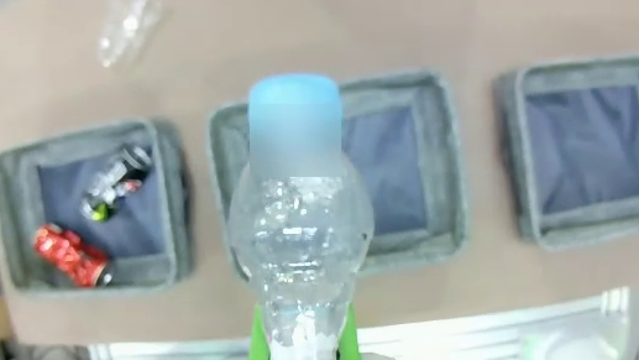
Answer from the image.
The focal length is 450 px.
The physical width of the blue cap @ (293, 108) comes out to 2.6 centimetres.
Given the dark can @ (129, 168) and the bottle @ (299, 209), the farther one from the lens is the dark can.
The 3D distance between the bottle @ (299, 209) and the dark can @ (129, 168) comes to 51.1 centimetres.
